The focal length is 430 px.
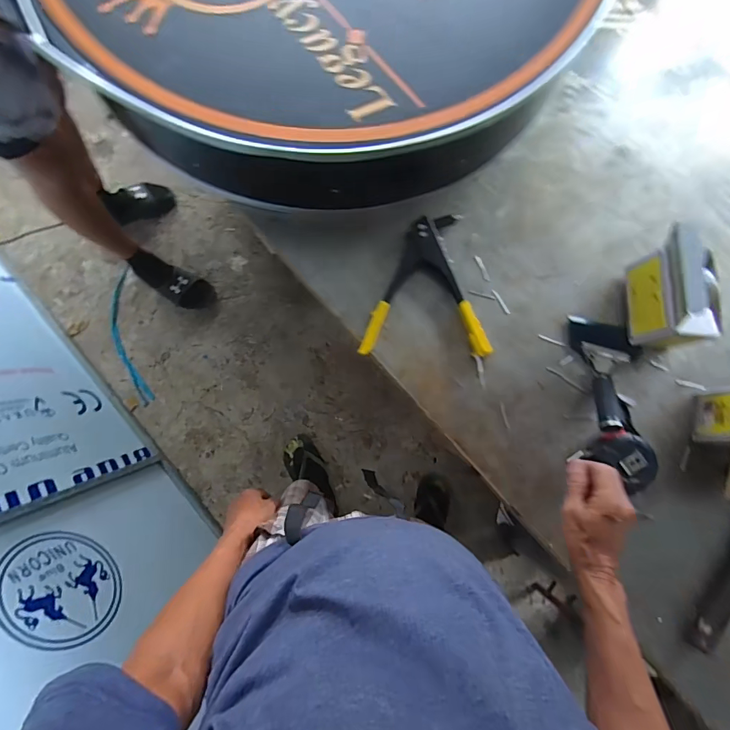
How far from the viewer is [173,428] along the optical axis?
1370 millimetres

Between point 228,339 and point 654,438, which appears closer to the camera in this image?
point 654,438

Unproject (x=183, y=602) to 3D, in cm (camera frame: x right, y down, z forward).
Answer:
(-19.1, 24.9, 44.9)

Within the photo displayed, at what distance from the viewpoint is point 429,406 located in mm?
651

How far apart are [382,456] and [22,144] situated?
117.5 centimetres

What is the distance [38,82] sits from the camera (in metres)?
0.821

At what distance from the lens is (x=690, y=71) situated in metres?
0.752

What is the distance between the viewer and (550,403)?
664 millimetres

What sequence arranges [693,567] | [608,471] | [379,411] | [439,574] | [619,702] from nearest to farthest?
[439,574], [619,702], [608,471], [693,567], [379,411]

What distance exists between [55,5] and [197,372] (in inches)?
39.38

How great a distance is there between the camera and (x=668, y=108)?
0.758 m

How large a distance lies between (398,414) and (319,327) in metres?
0.391

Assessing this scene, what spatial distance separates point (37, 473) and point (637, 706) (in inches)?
47.07

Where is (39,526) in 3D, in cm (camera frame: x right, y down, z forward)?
(-70.3, 34.8, 92.4)

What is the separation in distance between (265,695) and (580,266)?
689mm

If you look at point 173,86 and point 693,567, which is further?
point 693,567

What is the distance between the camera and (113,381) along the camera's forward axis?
54.60 inches

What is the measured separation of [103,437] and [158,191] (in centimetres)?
83.9

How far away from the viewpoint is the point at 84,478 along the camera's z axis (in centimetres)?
109.6

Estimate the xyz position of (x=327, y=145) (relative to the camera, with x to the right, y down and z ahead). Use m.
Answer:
(-0.049, -0.289, 0.563)

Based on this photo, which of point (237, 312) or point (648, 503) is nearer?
point (648, 503)

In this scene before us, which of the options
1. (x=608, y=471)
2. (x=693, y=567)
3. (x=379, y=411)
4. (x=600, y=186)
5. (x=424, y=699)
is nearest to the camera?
(x=424, y=699)

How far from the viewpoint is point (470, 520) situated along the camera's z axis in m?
1.331
